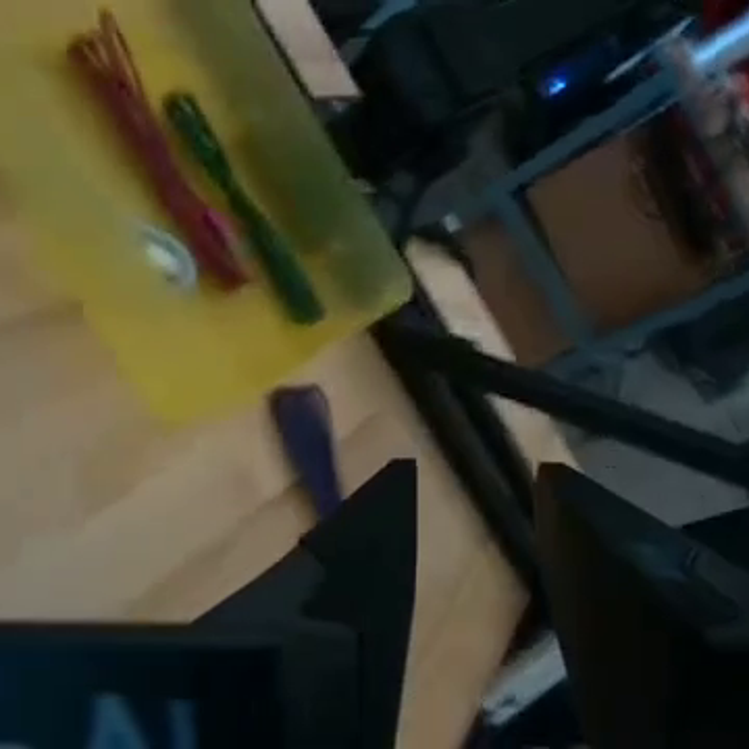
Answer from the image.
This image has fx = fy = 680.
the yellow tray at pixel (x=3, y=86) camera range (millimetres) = 308
